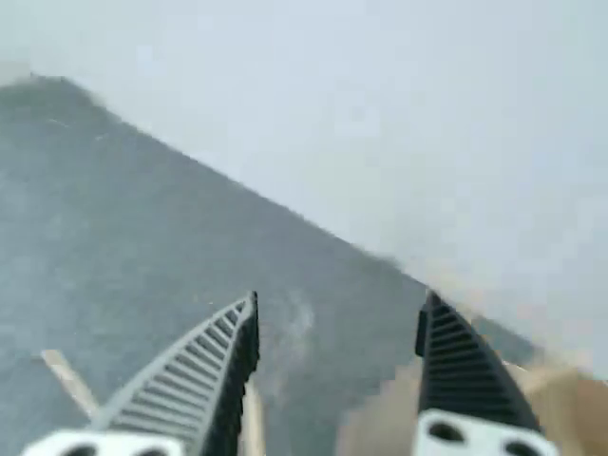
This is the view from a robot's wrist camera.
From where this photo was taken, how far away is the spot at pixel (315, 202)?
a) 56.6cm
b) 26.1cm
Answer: a
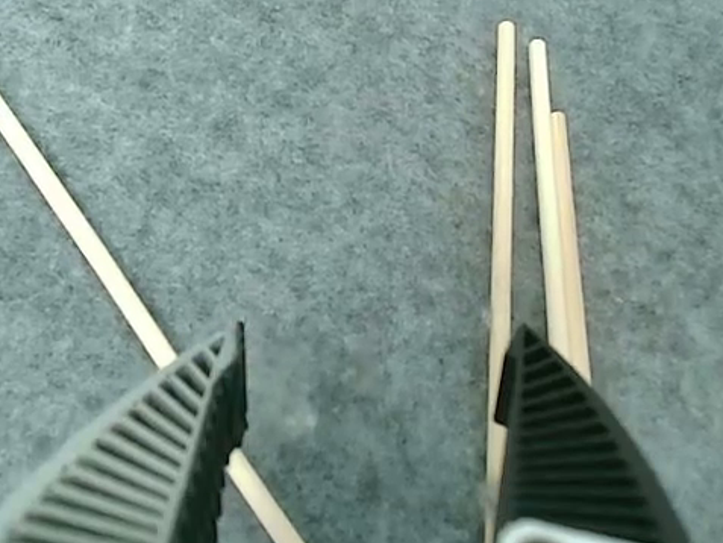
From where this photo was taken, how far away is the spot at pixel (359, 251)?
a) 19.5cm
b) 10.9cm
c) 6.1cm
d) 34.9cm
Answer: a
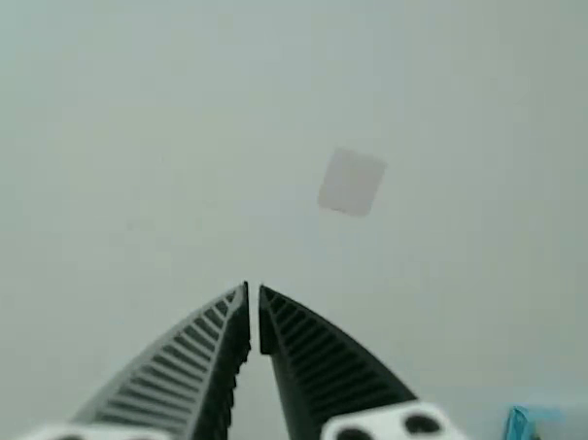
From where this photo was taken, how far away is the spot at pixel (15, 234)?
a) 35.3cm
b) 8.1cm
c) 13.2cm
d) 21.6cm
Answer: a
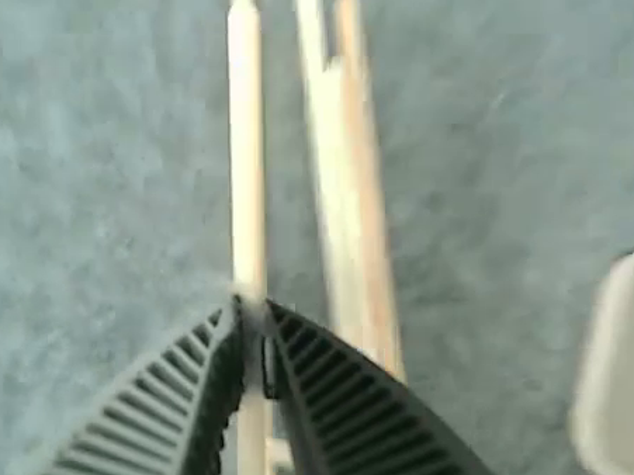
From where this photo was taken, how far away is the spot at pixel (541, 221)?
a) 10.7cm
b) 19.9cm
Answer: b
